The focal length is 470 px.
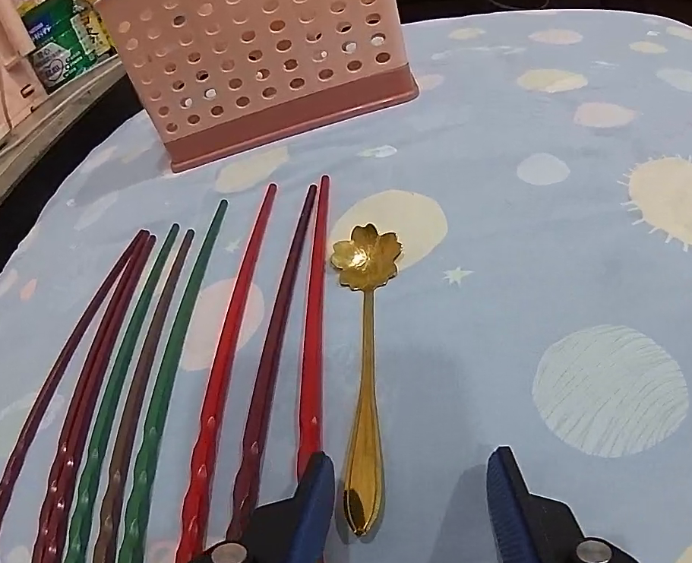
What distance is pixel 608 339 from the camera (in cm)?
13.5

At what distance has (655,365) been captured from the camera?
4.82 inches

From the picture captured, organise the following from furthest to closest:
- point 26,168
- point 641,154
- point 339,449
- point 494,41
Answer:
point 26,168 → point 494,41 → point 641,154 → point 339,449

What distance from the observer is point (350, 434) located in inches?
5.54

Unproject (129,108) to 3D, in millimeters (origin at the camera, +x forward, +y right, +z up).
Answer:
(625, -330, 268)

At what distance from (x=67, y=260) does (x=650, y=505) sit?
35.7cm

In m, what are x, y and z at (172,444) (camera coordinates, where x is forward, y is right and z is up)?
(0.159, -0.066, -0.057)

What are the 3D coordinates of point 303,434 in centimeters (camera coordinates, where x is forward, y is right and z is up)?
(14.3, -1.4, -4.8)

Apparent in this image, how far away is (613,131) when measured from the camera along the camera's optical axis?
0.707ft

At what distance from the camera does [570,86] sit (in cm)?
26.3

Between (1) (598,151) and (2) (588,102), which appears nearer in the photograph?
(1) (598,151)

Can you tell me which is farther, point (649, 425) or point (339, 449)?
point (339, 449)

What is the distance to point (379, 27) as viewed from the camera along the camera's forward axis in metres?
0.270

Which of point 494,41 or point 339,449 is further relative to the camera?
point 494,41

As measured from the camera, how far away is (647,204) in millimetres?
171

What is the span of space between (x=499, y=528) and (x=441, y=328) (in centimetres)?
7.8

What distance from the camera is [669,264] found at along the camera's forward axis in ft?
0.481

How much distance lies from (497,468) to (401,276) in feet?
0.309

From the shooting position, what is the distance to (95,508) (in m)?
0.150

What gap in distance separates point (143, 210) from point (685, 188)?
319mm

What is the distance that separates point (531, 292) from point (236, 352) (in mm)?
113

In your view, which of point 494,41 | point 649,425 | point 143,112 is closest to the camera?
point 649,425

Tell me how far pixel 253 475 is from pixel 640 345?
13.1cm
